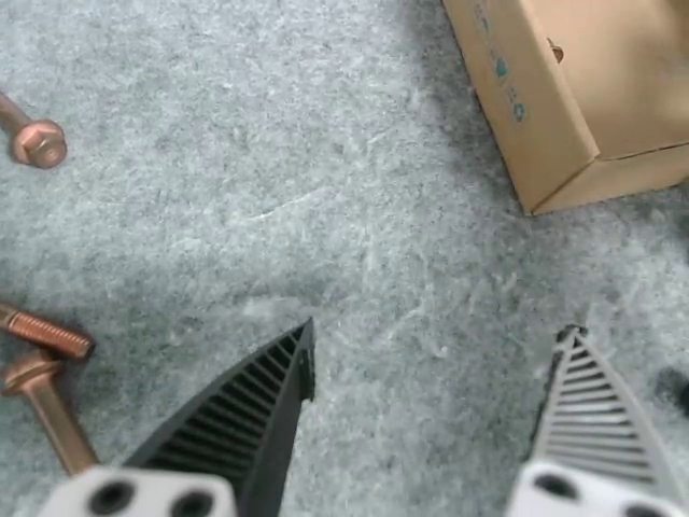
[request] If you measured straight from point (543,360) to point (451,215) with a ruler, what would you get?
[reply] The real-world distance between point (543,360) and point (451,215) is approximately 7.1 cm.
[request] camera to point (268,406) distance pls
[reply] In this image, the depth of point (268,406) is roughly 9.9 cm.
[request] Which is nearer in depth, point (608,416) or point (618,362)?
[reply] Measured from the camera, the closer of point (608,416) and point (618,362) is point (608,416).
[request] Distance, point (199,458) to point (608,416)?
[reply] The straight-line distance between point (199,458) and point (608,416) is 7.3 cm.
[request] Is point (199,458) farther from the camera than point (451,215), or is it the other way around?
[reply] In this photo, of point (199,458) and point (451,215), the more distant one is point (451,215).
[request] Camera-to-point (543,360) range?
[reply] Relative to the camera, point (543,360) sits at a depth of 19.9 cm.
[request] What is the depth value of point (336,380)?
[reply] From the lens, point (336,380) is about 18.7 cm away.
